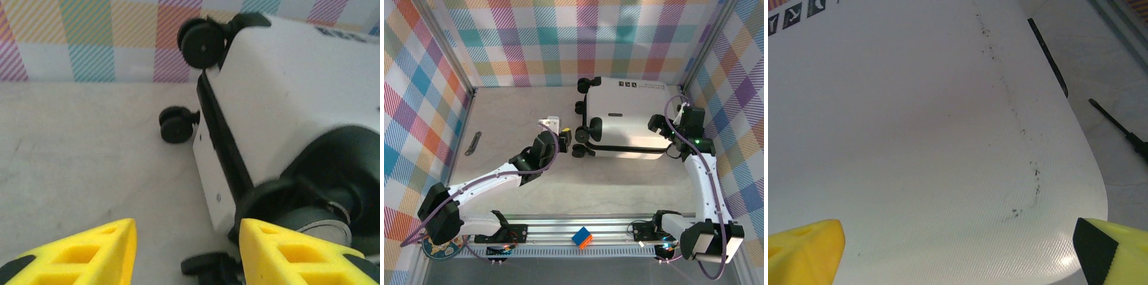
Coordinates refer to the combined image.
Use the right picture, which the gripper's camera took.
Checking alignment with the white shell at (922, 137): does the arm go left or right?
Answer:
My answer: left.
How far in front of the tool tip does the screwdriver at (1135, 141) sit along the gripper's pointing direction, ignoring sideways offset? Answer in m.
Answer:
Looks like 0.178 m.
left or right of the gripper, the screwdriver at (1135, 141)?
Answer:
Right, I think.
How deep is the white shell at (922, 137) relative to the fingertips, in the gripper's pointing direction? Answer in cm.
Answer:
Around 5.8 cm forward.
